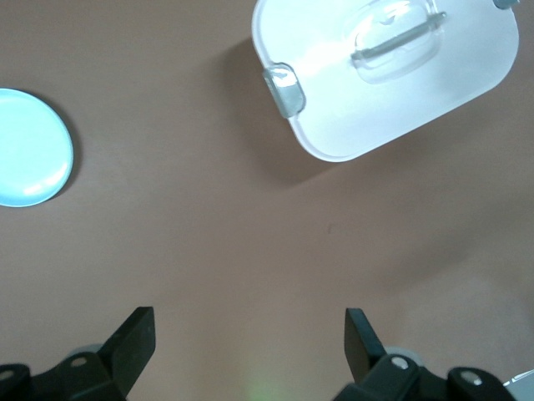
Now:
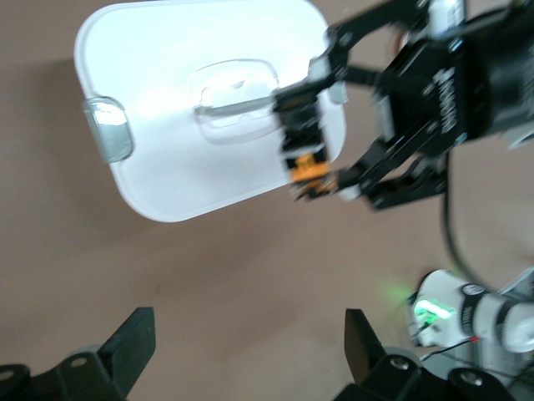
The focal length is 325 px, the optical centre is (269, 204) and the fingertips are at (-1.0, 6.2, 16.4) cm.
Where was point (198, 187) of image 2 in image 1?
[363, 126]
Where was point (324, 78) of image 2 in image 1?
out of view
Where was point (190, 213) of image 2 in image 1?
[362, 149]
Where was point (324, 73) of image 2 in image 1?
out of view
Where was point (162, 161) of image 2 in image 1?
[329, 108]
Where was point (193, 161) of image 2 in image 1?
[356, 103]
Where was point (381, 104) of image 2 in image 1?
out of view
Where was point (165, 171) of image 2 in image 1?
[333, 117]
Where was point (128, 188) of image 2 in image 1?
[304, 136]
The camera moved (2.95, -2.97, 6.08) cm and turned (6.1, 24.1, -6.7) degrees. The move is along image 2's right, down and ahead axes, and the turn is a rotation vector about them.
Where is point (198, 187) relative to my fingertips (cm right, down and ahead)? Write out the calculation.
In image 1: (363, 126)
Lens distortion: small
With the camera's turn undone = (363, 126) rotated by (-6.1, -24.1, 6.7) degrees = (229, 167)
Parallax in x = 229 - 198 = 31 px
Pixels from centre = 229 - 269 = -40 px
Depth = (focal length · move right - pixels from centre · move ahead) / parallax = (325 · 2.95 - (-40) · 6.08) / 31 = (958.75 - (-243.2)) / 31 = 1201.95 / 31 = 38.8 cm
Right of the camera = (x - centre x) · depth / focal length = (198 - 269) · 38.8 / 325 = -8.5 cm
Down from the camera = (y - centre y) · depth / focal length = (187 - 204) · 38.8 / 325 = -2.0 cm
From the fingertips = (right, down, depth) - fingertips = (-8.5, -2.0, 38.8) - (-1.0, 6.2, 16.4) = (-7.5, -8.2, 22.4) cm
Between the fingers? no
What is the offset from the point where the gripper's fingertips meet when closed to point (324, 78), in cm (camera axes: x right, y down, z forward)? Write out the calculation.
In image 1: out of view, so can't triangulate
Depth by eye ≈ 19.4 cm
Right of the camera = (x - centre x) · depth / focal length = (324 - 269) · 19.4 / 325 = 3.3 cm
Down from the camera = (y - centre y) · depth / focal length = (78 - 204) · 19.4 / 325 = -7.5 cm
From the fingertips = (right, down, depth) - fingertips = (3.3, -7.5, 19.4) - (-1.0, 6.2, 16.4) = (4.3, -13.7, 3.0) cm
Between the fingers? no
